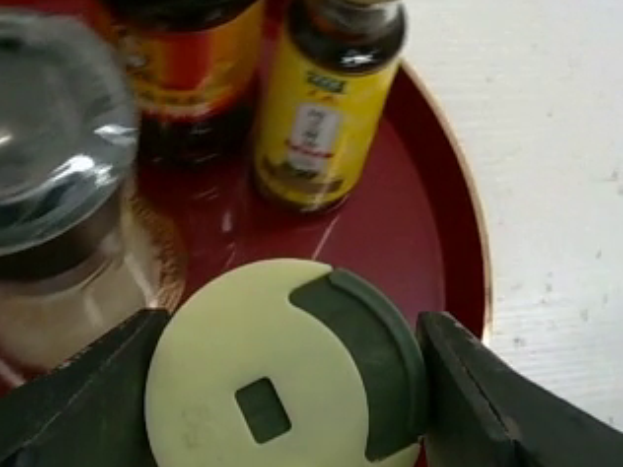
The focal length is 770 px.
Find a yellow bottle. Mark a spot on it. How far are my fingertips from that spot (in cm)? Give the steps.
Where the fingertips would meet: pixel (292, 329), depth: about 14.9 cm
Yellow bottle: pixel (338, 56), depth: about 22.1 cm
Ahead = object depth - fingertip depth = 22.1 - 14.9 = 7.2 cm
Right of the fingertips: about 1.1 cm
Down from the fingertips: about -7.0 cm
Distance = sqrt(ahead^2 + right^2 + down^2) = sqrt(7.2^2 + 1.1^2 + (-7.0)^2) = 10.1 cm
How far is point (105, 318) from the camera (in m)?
0.250
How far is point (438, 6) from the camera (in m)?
0.371
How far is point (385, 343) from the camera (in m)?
0.126
